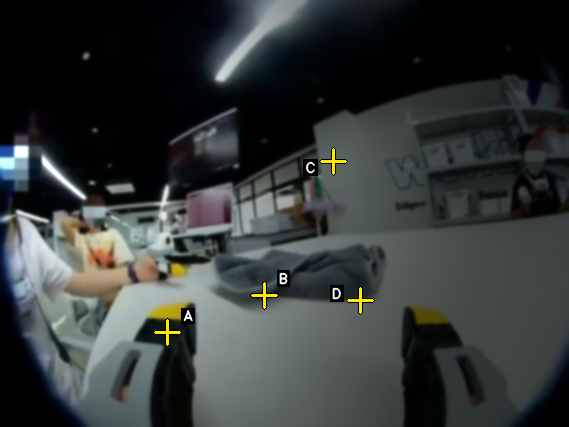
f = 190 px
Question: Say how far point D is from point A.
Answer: 9.2 inches

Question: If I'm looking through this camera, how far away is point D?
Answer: 9.2 inches

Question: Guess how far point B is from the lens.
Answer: 11.9 inches

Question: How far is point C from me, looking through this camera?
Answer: 115.5 inches

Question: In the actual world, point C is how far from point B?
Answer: 116.1 inches

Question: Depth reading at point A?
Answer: 2.5 inches

